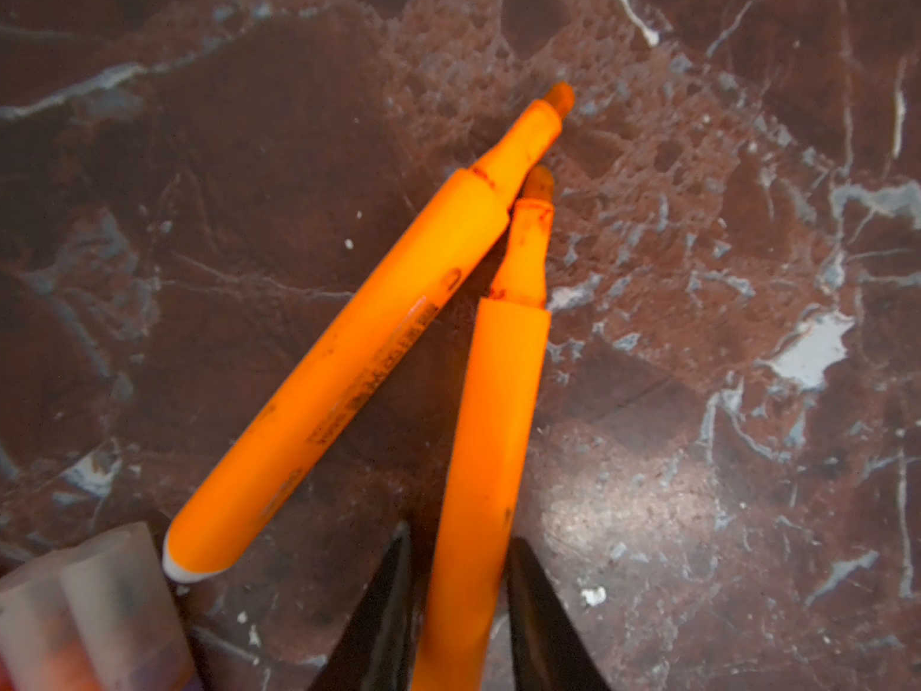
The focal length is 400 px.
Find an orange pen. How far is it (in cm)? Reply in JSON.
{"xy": [512, 321], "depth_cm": 7.8}
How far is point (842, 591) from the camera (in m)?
0.105
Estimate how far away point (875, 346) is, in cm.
9.7
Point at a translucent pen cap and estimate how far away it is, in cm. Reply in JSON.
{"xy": [25, 606], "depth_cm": 8.2}
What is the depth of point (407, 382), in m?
0.092
